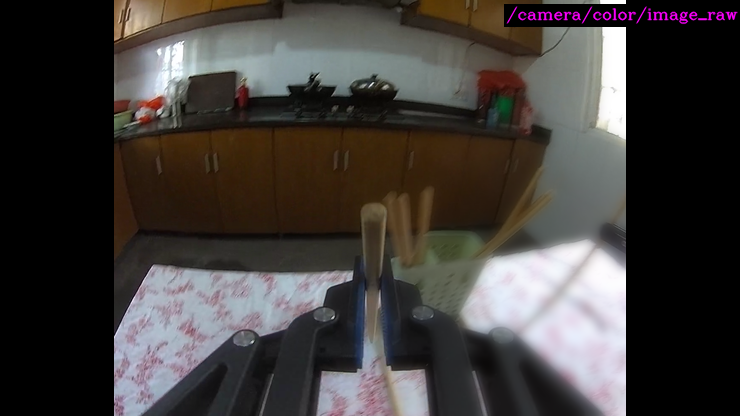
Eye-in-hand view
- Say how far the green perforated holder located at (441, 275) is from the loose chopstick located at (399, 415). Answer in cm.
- It's about 18 centimeters.
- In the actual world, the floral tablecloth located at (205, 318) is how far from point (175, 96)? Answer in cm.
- They're about 181 centimeters apart.
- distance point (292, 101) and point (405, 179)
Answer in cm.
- Somewhere around 94 centimeters.
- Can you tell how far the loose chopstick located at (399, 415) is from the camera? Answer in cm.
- Maybe 23 centimeters.
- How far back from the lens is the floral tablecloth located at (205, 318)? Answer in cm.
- Maybe 31 centimeters.
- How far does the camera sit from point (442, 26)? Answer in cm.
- It's about 141 centimeters away.
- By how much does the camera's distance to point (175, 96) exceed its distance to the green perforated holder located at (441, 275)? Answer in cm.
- It's 104 centimeters deeper.
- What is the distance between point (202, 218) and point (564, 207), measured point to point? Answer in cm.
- Just about 239 centimeters.
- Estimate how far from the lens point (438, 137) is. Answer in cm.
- That's 140 centimeters.
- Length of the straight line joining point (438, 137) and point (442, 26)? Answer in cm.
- About 84 centimeters apart.
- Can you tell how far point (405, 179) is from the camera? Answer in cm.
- Roughly 148 centimeters from the viewpoint.
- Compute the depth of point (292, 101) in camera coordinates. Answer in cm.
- Around 162 centimeters.
